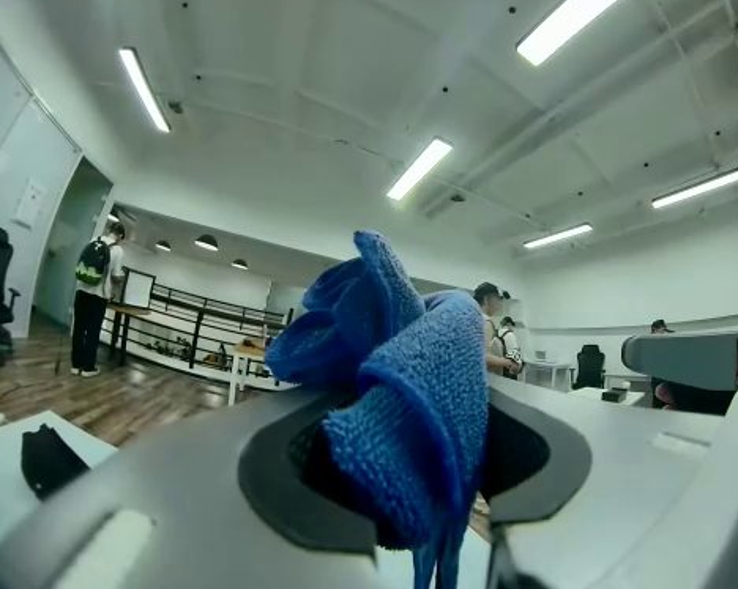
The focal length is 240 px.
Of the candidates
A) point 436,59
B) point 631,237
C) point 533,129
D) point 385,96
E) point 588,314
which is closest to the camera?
point 436,59

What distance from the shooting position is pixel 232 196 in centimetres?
326.7

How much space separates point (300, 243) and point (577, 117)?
3.899 meters

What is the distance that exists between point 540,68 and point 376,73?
1650mm

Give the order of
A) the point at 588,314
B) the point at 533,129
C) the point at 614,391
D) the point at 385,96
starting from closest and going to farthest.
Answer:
the point at 614,391 → the point at 533,129 → the point at 385,96 → the point at 588,314

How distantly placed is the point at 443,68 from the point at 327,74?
4.206 feet

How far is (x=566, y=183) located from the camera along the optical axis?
2.377 meters

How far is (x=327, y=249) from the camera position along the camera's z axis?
3706mm

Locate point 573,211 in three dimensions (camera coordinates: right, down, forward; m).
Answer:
(3.263, -1.262, 2.805)

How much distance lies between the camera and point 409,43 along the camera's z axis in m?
1.440

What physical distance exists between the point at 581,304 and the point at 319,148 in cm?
542.8

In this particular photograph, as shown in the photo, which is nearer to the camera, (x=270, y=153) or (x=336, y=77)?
(x=336, y=77)

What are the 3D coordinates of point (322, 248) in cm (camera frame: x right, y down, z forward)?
(-73.3, -70.9, 367.6)

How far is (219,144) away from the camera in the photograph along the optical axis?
313.6cm

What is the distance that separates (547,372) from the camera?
3922mm

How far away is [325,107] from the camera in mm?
2446

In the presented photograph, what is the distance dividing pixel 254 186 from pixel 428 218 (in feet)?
9.993

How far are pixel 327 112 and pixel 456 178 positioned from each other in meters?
2.045

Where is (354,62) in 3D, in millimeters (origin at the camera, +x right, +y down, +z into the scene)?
(-266, -2338, 1774)

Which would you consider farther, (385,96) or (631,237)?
(631,237)

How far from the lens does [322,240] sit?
3.677 metres

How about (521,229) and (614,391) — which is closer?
(614,391)

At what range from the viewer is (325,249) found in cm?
369.6
